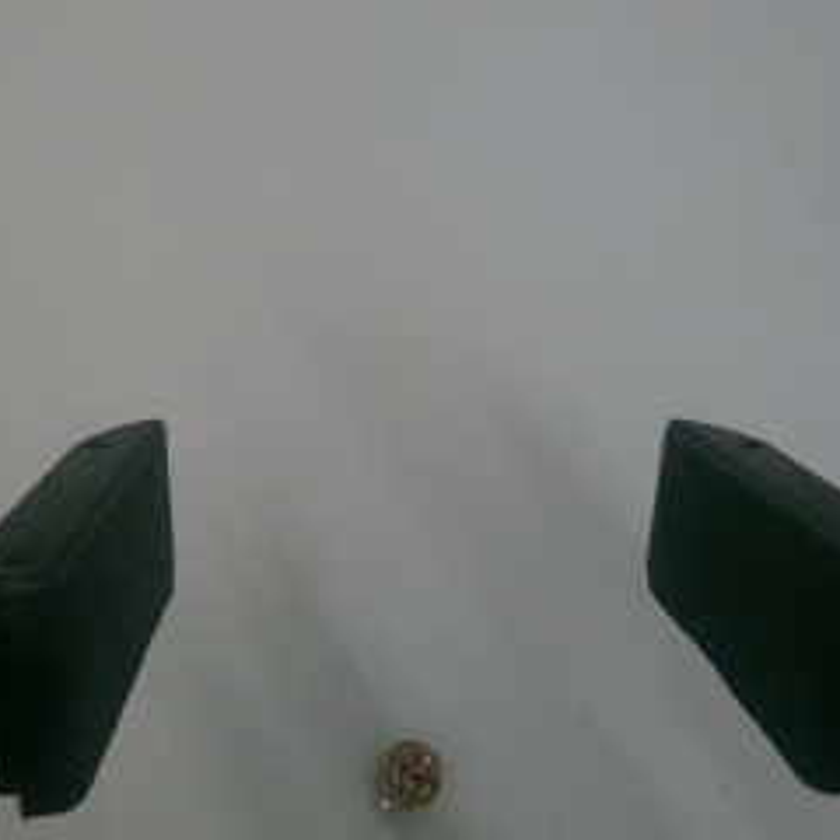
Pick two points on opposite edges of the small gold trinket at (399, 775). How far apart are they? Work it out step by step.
Real span ≈ 1.3 cm
Edges: (376, 775), (439, 775)
Apparent span = 439 - 376 = 63 px
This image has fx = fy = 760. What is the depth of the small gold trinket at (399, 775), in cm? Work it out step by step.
Distance from the camera = focal length * real span / apparent span = 760 * 1.3 / 63 = 15.7 cm
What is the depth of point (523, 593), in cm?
17.3
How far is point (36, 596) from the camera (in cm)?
6.6
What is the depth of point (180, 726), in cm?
15.5
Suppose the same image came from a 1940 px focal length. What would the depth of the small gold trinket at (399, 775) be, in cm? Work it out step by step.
Distance from the camera = focal length * real span / apparent span = 1940 * 1.3 / 63 = 40.0 cm
